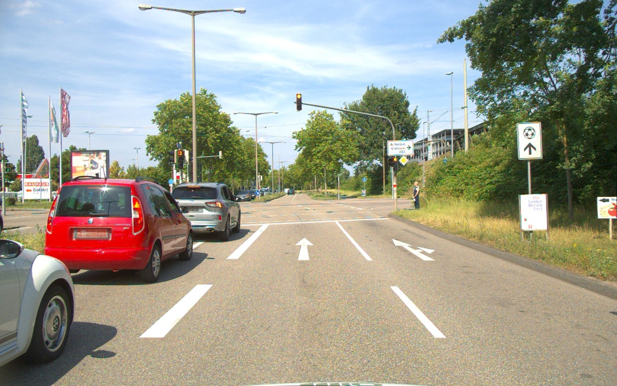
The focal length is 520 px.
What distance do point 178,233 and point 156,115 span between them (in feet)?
189

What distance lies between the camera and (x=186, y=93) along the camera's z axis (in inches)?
2673

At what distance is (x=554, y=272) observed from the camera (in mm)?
9383

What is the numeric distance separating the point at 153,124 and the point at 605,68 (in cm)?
5834

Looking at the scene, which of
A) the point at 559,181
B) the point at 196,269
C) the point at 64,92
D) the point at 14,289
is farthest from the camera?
the point at 64,92

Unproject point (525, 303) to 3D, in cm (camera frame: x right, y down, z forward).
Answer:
(286, 146, 702)

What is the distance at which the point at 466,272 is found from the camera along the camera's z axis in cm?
965

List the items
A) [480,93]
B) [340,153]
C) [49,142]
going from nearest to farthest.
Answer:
[480,93], [49,142], [340,153]

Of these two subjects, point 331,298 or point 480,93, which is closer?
point 331,298

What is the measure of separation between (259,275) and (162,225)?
1942 millimetres

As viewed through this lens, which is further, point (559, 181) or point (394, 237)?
point (559, 181)

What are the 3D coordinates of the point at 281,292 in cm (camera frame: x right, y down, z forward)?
(-46, 143, 760)

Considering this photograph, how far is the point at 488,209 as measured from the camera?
907 inches

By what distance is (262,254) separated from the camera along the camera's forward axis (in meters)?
12.0

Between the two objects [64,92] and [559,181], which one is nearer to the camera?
[559,181]

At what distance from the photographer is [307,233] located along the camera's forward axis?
17623 mm

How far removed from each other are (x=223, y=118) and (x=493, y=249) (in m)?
57.6

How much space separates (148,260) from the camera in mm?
8077

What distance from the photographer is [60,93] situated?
5533 centimetres

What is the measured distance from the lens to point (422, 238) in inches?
647

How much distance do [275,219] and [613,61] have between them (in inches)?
633

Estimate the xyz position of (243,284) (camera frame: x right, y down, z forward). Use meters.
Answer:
(-1.11, 1.44, 8.24)

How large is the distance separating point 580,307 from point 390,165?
210 ft
